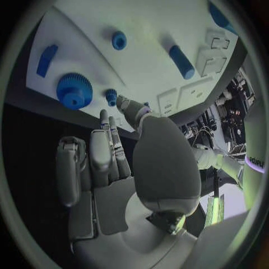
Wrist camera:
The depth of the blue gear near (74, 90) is 81 mm.
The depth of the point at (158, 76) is 112 mm.
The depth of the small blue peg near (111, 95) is 118 mm.
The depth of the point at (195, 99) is 201 mm.
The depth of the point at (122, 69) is 90 mm.
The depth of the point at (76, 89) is 83 mm.
